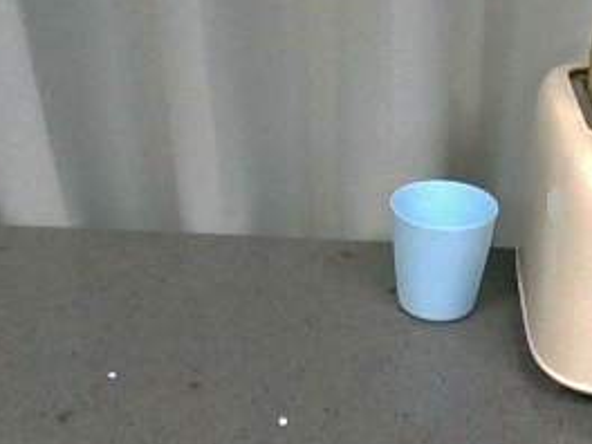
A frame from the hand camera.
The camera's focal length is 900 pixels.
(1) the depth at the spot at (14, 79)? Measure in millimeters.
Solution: 735 millimeters.
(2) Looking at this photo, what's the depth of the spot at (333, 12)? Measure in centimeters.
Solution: The depth is 70.0 centimeters.
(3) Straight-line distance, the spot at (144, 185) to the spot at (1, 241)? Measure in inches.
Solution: Straight line: 5.1 inches.
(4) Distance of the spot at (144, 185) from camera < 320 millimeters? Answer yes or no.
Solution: no
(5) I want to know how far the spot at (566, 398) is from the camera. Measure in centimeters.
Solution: The depth is 55.8 centimeters.
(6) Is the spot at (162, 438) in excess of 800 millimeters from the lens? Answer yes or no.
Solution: no
